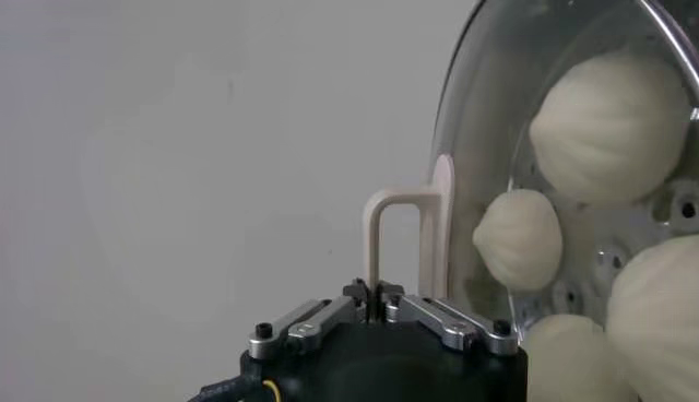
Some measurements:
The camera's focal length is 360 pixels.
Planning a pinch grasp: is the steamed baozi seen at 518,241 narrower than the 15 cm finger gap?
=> Yes
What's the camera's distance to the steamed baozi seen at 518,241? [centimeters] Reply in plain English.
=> 25.1 cm from the camera.
